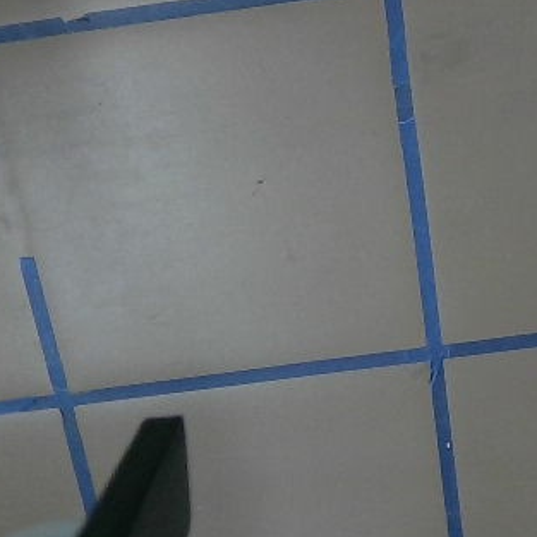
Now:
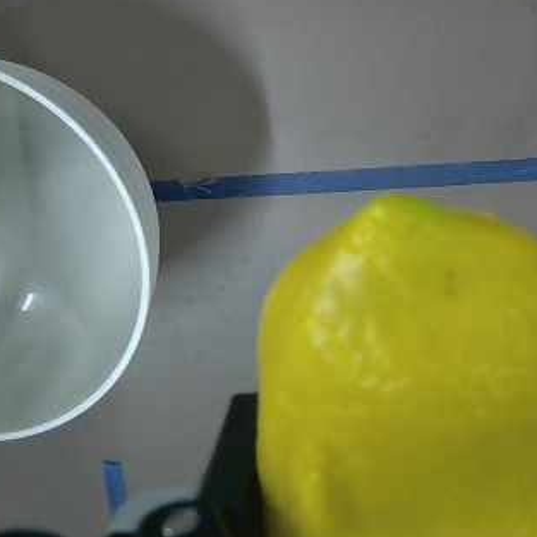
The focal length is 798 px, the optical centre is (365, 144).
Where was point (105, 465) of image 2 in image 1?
[23, 261]
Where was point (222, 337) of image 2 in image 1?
[105, 142]
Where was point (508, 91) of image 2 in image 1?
out of view
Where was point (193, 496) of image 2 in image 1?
on the gripper
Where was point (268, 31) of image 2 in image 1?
out of view
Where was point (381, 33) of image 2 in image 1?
out of view
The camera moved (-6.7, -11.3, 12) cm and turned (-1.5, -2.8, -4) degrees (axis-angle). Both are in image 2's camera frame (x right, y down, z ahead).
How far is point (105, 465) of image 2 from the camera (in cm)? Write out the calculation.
In image 1: (23, 261)
Lens distortion: small
Without the rotation = (23, 261) rotated by (1.5, 2.8, 4) degrees = (63, 215)
Parallax in y = 215 - 465 = -250 px
Pixels from centre = 215 - 144 = 71 px
Depth = (focal length · move down - pixels from centre · move ahead) / parallax = (798 · (-11.3) - 71 · 12) / (-250) = (-9017.4 - 852) / (-250) = -9869.4 / (-250) = 39.5 cm
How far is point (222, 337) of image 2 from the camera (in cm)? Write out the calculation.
In image 1: (105, 142)
Lens distortion: small
Without the rotation = (105, 142) rotated by (1.5, 2.8, 4) degrees = (149, 105)
Parallax in y = 105 - 337 = -232 px
Pixels from centre = 105 - 144 = -39 px
Depth = (focal length · move down - pixels from centre · move ahead) / parallax = (798 · (-11.3) - (-39) · 12) / (-232) = (-9017.4 - (-468)) / (-232) = -8549.4 / (-232) = 36.9 cm
